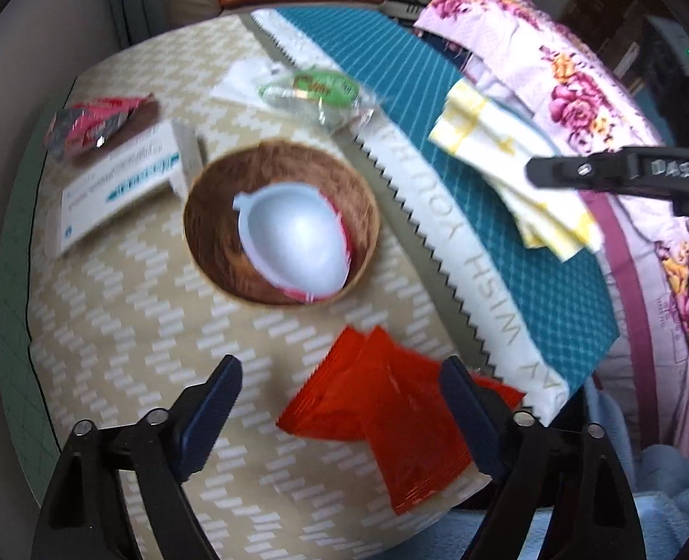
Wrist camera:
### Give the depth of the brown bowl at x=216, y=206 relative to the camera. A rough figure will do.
5 in

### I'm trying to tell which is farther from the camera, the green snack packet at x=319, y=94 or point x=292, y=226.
The green snack packet at x=319, y=94

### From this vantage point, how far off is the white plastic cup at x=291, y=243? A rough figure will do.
6 in

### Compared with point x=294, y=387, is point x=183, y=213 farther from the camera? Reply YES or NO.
NO

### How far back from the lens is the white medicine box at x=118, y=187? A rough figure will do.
5 in

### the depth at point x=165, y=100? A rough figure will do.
8 in

